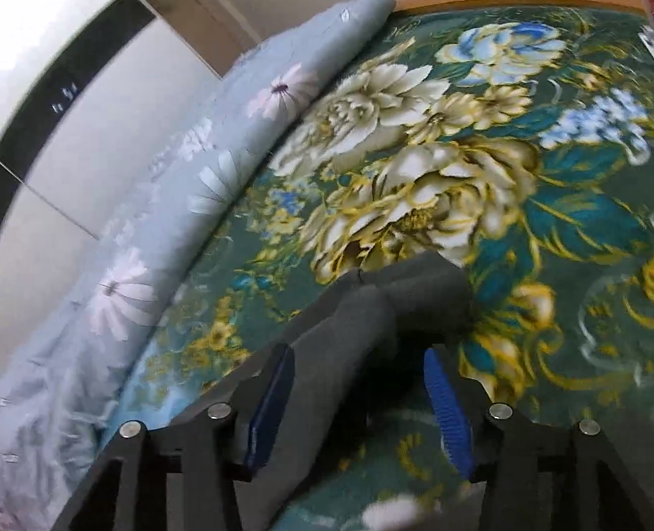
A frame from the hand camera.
Checking: how far is the green flowered blanket seen at [581, 194] from my camera right now? If something is missing from the image, reply absent.
Roughly 17.7 cm
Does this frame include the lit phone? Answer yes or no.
No
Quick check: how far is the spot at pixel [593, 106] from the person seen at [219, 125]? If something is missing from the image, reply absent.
absent
